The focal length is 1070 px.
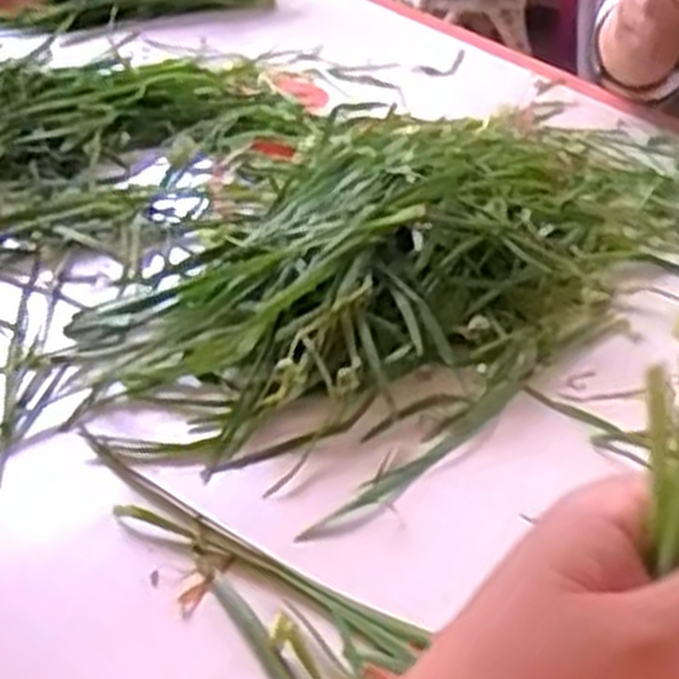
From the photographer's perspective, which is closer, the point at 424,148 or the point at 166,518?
the point at 166,518

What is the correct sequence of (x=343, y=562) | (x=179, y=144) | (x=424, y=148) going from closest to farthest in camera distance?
(x=343, y=562), (x=424, y=148), (x=179, y=144)

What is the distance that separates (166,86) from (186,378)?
1.325 feet

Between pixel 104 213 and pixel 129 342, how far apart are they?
168mm

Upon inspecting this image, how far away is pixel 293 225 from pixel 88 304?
5.22 inches

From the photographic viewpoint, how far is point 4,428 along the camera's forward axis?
1.787 ft

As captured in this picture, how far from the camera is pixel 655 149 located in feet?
2.950

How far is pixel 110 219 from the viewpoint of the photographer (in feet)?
2.421

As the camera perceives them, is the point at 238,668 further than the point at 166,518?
No

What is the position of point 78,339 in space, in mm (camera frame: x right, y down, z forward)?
(-148, 0, 621)

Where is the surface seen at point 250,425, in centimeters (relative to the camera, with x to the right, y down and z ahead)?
(-4.4, 4.2, 53.5)

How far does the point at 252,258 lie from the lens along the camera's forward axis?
642 mm

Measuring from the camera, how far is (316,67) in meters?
1.058

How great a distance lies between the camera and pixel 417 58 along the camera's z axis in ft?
3.598

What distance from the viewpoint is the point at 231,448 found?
0.526m

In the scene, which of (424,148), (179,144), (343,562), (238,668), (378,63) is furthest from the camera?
(378,63)

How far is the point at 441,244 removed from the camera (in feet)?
2.059

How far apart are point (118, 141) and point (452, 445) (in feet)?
1.442

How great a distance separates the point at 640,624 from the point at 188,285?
476mm

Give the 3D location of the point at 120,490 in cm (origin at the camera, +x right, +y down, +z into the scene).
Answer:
(-10.2, 7.0, 51.1)

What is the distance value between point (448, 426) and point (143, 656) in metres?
0.195

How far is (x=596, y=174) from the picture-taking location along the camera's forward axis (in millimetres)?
816

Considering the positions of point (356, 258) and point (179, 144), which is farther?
point (179, 144)
